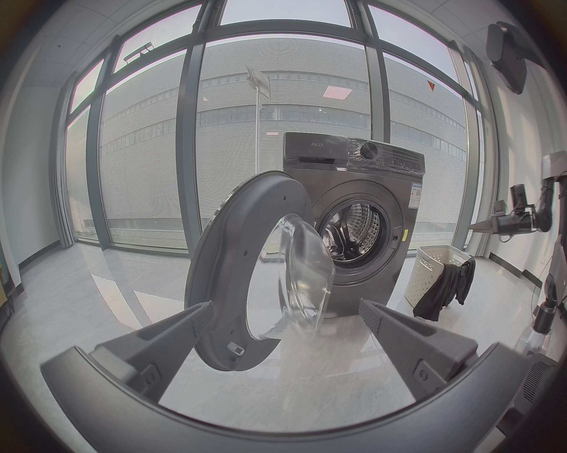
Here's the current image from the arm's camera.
Query: Does pixel 189,187 lie farther from the camera than pixel 253,231? Reply YES or NO.
Result: YES.
Query: Does pixel 378,252 lie farther from the camera than pixel 190,101? Reply YES or NO.
Result: NO.
Query: pixel 190,131 further than 50 cm from cam
Reply YES or NO.
Result: YES.
Query: Determine whether pixel 271,134 is located at a distance greater than 240 cm from the camera. Reply YES or NO.
Result: NO.
